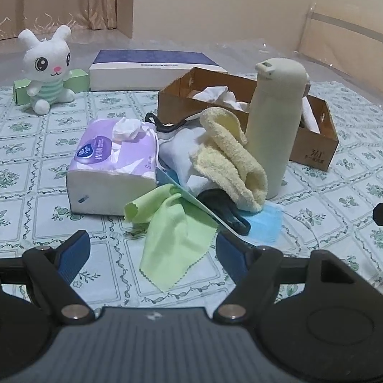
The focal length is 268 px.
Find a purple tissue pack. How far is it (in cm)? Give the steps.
Position in the image: (113, 167)
Edge pixels: (69, 164), (157, 167)
Apparent size = sqrt((157 - 69)^2 + (167 - 164)^2) = 88 px
True size ≈ 9.4 cm
Distance = focal length * true size / apparent size = 268 * 9.4 / 88 = 28.6 cm
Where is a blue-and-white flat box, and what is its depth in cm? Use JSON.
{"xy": [154, 69], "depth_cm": 62.5}
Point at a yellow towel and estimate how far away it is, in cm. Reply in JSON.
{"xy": [227, 162], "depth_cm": 30.5}
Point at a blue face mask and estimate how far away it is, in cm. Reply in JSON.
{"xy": [263, 226], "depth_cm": 29.8}
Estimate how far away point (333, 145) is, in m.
0.368
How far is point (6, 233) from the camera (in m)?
0.266
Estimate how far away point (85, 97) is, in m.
0.606
